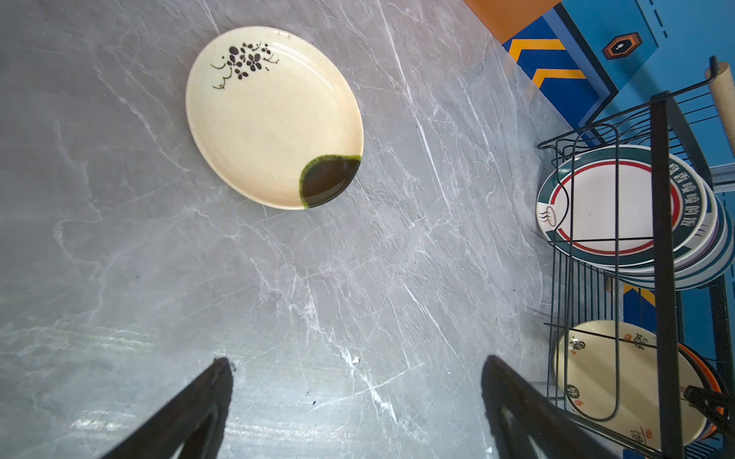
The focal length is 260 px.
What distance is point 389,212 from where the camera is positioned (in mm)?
294

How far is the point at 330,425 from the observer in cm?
23.9

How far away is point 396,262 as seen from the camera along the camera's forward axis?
0.292m

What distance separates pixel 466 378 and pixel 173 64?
1.433 ft

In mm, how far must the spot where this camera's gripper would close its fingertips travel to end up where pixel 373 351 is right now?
189

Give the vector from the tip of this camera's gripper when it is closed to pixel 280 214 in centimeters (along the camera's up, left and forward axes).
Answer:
(6.1, 7.0, 14.0)

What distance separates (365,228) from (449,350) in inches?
7.27

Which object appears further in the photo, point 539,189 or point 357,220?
point 539,189

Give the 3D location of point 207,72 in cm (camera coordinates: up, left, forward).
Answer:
(11.4, 11.9, 20.4)

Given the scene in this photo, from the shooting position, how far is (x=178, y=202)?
197 millimetres

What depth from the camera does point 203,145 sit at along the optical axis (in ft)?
0.637

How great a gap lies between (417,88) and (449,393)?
1.182 ft

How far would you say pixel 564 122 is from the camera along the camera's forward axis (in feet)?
1.789

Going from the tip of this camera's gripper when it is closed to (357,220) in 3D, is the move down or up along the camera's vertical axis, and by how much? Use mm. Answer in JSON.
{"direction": "up", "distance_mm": 56}

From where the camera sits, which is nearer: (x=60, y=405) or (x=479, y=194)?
(x=60, y=405)

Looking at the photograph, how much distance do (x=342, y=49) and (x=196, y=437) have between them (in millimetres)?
319

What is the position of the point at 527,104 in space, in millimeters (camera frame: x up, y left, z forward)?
(207, -311, 472)

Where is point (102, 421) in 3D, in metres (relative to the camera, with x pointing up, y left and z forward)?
(-0.119, 0.165, 0.166)

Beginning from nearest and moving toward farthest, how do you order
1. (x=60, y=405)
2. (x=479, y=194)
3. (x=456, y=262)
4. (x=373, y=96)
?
(x=60, y=405) < (x=373, y=96) < (x=456, y=262) < (x=479, y=194)

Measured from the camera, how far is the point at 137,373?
17.6 cm

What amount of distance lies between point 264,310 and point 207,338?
0.044m

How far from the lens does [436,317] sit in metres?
0.315

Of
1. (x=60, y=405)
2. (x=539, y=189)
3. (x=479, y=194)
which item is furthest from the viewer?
(x=539, y=189)

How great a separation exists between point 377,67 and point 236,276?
26.3 centimetres

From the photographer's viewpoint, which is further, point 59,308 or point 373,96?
point 373,96

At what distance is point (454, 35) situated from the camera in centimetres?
38.3

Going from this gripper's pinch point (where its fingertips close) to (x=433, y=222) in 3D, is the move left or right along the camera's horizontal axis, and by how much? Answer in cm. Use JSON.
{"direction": "right", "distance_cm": 9.7}
